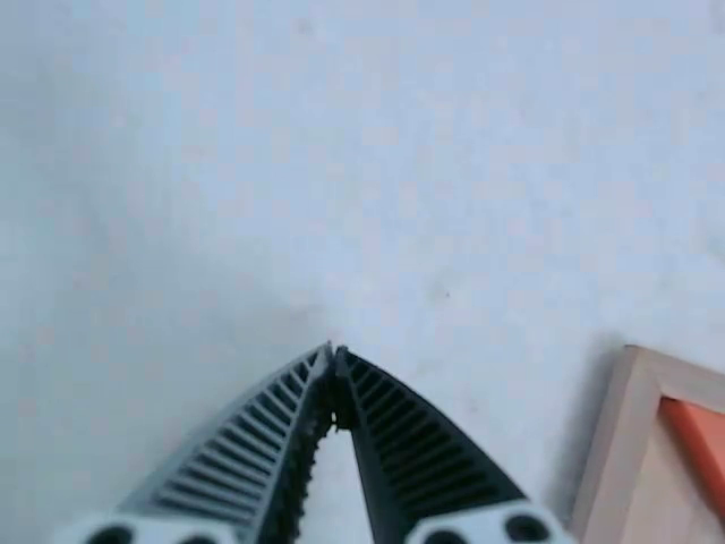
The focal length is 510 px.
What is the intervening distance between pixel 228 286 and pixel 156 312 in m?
0.021

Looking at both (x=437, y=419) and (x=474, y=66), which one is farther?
(x=474, y=66)

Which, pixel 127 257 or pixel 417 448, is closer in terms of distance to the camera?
pixel 417 448

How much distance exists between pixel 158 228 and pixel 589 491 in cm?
13.4

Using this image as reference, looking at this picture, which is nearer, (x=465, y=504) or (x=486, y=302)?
(x=465, y=504)

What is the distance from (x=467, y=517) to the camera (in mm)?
76

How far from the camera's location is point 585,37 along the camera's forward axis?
14.5cm

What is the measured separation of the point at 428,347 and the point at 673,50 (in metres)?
0.108

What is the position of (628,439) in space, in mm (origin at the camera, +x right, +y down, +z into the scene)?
(68, 43, 132)

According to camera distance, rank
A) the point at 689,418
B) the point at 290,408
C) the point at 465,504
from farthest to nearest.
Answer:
the point at 689,418, the point at 290,408, the point at 465,504

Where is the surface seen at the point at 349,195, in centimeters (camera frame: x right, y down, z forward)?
(-0.4, -2.1, 14.2)

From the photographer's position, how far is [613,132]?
14.2 cm

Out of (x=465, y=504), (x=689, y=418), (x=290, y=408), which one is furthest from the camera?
(x=689, y=418)

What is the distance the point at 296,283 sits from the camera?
140mm

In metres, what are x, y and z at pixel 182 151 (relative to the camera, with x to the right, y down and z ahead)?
(-0.051, -0.034, 0.145)

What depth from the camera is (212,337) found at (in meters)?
0.139

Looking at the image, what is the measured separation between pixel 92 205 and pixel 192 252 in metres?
0.031

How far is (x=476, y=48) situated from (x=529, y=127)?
0.027 meters

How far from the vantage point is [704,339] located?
13.6cm

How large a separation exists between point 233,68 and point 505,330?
0.347ft

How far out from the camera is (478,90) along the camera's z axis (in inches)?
5.68

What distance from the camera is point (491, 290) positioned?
138mm

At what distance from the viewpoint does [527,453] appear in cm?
13.4
